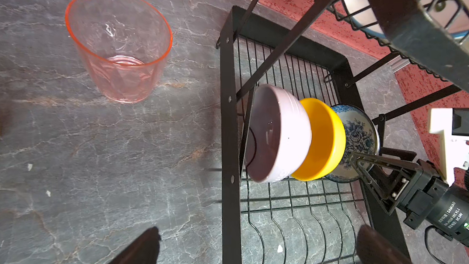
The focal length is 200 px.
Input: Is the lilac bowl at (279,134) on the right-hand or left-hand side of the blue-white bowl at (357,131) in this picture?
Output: left
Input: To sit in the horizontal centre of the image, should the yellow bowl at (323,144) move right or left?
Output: left
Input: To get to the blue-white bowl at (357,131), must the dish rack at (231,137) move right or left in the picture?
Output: right
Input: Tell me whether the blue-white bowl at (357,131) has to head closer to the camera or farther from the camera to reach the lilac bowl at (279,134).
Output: closer
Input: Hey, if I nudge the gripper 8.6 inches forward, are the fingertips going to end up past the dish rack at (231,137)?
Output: yep
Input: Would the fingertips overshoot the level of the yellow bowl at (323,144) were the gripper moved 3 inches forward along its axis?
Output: nope
